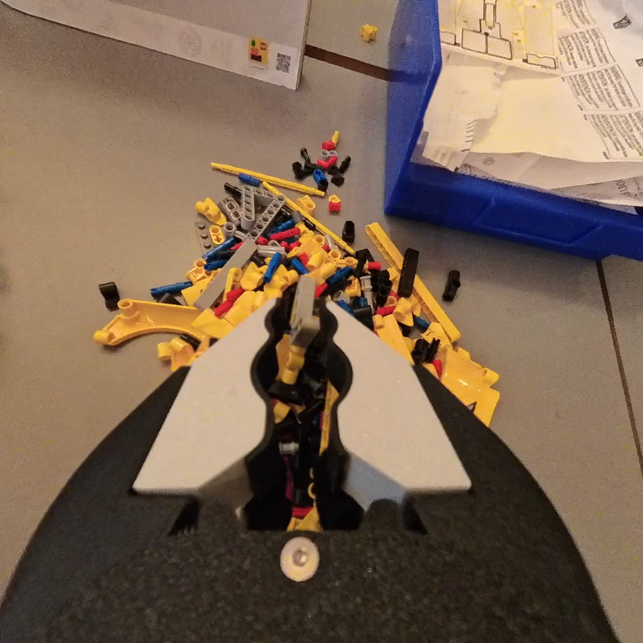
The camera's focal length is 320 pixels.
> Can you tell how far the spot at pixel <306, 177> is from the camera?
Looks like 26.1 centimeters.
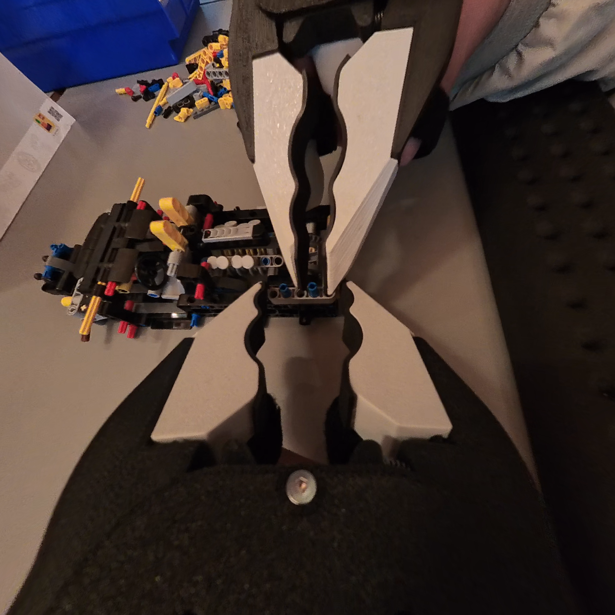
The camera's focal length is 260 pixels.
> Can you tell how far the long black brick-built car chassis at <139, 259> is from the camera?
Looks like 15.9 centimeters.
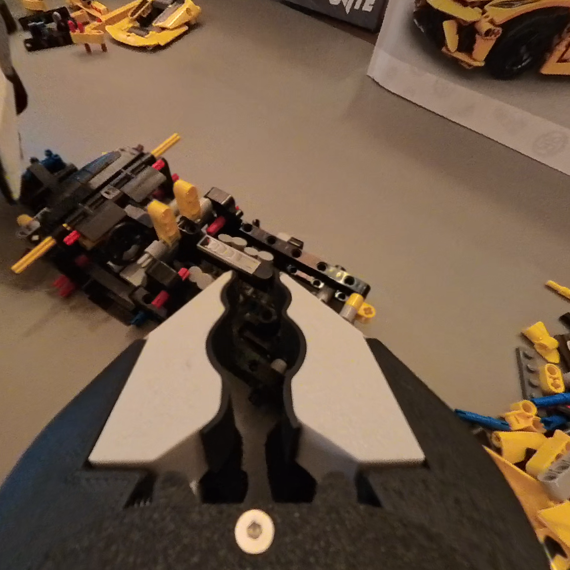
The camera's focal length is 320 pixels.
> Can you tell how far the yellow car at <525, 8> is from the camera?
Looks like 25.3 centimeters.
